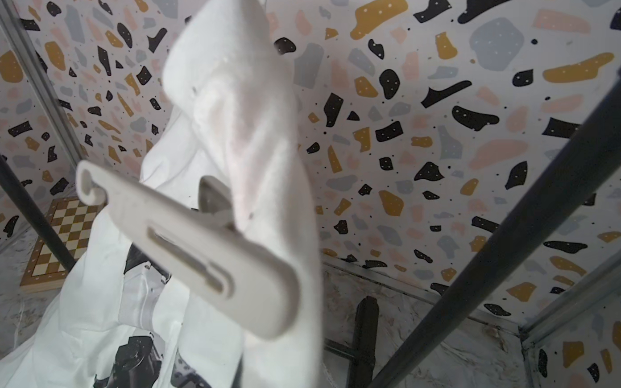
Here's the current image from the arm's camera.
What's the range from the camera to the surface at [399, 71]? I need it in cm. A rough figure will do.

Approximately 46 cm.

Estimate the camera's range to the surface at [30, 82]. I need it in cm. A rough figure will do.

Approximately 64 cm.

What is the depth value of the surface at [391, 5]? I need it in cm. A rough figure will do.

Approximately 41 cm.

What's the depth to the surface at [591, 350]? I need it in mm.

Approximately 573 mm.

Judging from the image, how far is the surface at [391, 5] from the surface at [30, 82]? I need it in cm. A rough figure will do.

Approximately 83 cm.

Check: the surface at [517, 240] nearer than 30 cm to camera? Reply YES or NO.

YES.

